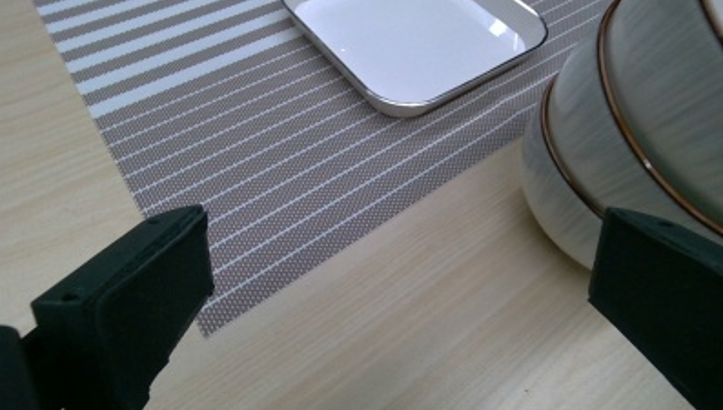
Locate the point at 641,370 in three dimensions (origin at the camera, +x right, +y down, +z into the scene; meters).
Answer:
(0.130, 0.077, 0.181)

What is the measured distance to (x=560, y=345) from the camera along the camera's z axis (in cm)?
18.5

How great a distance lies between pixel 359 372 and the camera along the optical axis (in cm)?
17.4

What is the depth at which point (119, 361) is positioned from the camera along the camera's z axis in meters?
0.06

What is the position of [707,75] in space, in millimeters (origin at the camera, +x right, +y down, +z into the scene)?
(95, -36, 107)

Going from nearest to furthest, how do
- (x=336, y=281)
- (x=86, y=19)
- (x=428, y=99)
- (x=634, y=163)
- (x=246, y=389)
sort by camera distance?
(x=634, y=163) → (x=246, y=389) → (x=336, y=281) → (x=428, y=99) → (x=86, y=19)

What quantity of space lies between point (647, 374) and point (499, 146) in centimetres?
13.7

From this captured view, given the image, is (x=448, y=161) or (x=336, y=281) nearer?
(x=336, y=281)

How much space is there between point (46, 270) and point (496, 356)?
21.5 centimetres

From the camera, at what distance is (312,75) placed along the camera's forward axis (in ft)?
0.86

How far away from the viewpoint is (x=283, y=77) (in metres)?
0.26

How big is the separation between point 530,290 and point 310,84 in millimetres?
180

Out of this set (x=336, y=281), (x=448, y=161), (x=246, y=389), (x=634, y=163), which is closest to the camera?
(x=634, y=163)

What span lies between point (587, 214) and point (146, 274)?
5.94 inches

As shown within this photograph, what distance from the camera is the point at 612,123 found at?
0.433 ft

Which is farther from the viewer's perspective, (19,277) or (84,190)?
(84,190)

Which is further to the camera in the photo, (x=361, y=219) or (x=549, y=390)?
(x=361, y=219)

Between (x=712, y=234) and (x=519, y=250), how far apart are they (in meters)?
0.09

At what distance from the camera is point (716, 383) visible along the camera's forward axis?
0.06 metres

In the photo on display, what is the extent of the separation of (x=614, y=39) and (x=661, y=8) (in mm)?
17

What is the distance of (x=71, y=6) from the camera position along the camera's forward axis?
0.930ft

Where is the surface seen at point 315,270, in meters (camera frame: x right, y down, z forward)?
(-0.022, 0.032, 0.195)

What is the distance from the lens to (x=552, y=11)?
0.32 metres
